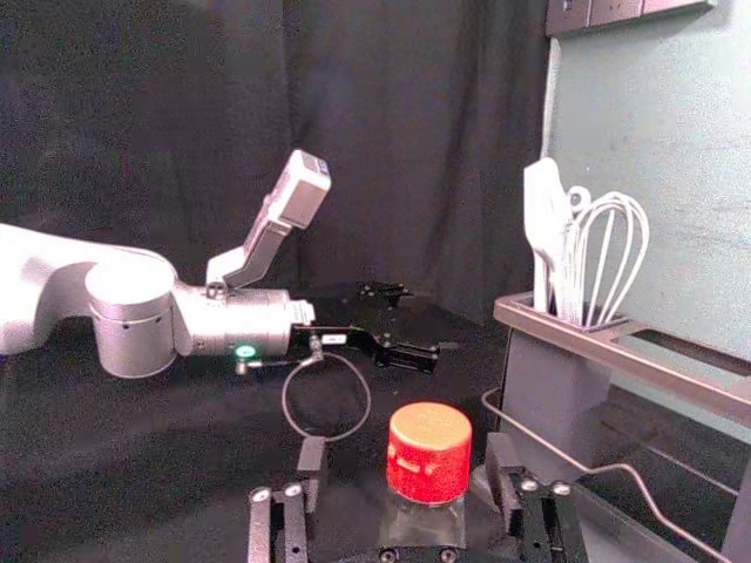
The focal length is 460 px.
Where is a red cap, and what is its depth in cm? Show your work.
Position in the image: (428, 452)
Opposite edges: (426, 502), (431, 403)
Apparent span = √((431 − 426)² + (502 − 403)²) = 99 px
Real span ≈ 3.4 cm
Distance from the camera = focal length × real span ÷ apparent span = 460 × 3.4 ÷ 99 = 15.8 cm
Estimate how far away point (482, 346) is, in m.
0.639
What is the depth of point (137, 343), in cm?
34.4
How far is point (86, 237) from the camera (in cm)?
69.2
